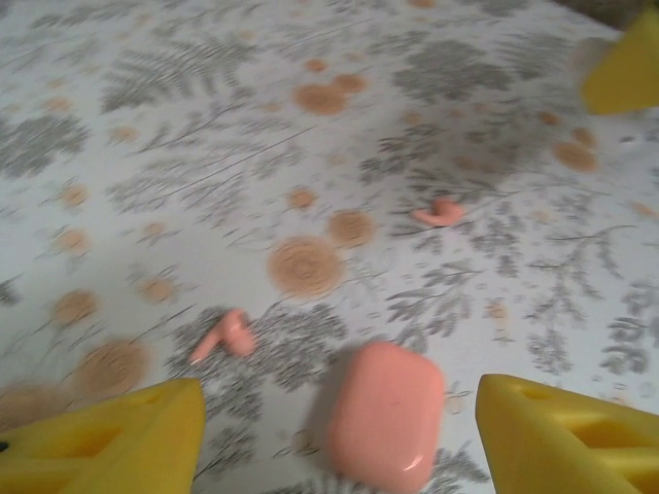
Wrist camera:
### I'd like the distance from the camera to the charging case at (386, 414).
16.3 cm

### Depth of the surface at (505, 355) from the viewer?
21.0 cm

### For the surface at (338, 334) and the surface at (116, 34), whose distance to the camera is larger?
The surface at (116, 34)

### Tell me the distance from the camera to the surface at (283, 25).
41.3 cm

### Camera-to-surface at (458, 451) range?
17.7 cm

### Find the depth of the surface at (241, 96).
32.3 cm

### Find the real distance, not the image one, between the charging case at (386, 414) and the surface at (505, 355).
8.4 cm

